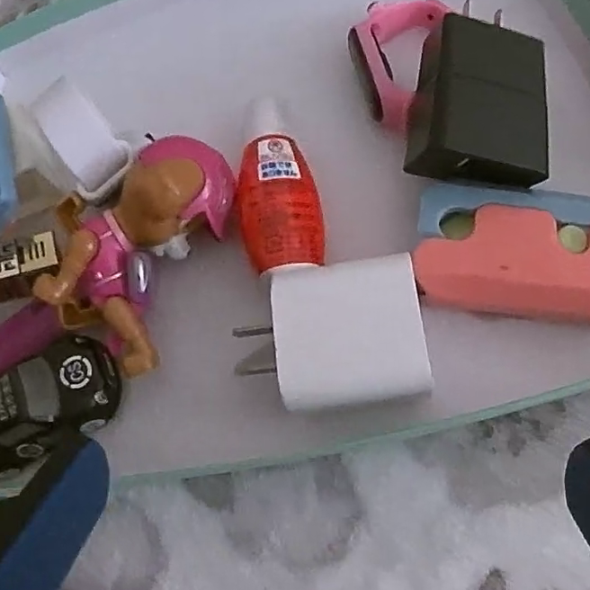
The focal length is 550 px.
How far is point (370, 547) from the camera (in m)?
0.15
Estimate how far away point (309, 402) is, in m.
0.15
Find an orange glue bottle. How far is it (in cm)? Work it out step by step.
Location: (279, 205)
Edges: (238, 191), (313, 178)
Span in the image = sqrt((313 - 238)**2 + (191 - 178)**2) = 76 px
True span ~ 2.6 cm
Depth = focal length * true span / span in the image = 550 * 2.6 / 76 = 18.8 cm
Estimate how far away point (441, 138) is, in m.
0.16
